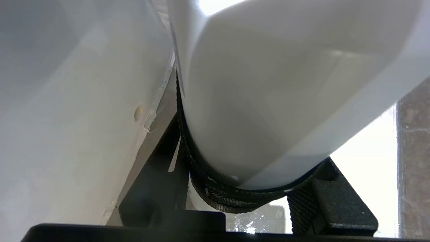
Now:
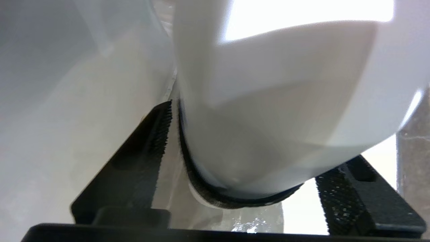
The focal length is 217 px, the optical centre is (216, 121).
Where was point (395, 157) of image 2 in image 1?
[396, 150]
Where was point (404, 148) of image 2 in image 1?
[405, 141]
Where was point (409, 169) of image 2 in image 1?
[410, 162]
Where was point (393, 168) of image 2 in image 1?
[394, 161]
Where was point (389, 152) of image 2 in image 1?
[390, 145]
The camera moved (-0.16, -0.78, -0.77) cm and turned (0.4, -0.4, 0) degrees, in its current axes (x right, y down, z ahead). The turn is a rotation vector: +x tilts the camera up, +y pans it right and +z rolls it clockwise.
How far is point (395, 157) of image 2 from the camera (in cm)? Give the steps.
Same point in image 1: (396, 150)
Lens distortion: small
With the camera's turn undone = (396, 150) rotated by (-0.4, 0.4, 0) degrees = (399, 152)
Disparity in y = 152 - 157 = -5 px, too small to triangulate
Depth: about 27.9 cm
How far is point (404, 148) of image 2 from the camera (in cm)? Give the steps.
Same point in image 1: (405, 141)
Lens distortion: small
With the camera's turn undone = (405, 141) rotated by (-0.4, 0.4, 0) degrees = (408, 143)
Disparity in y = 143 - 148 = -5 px, too small to triangulate
Depth: about 27.9 cm
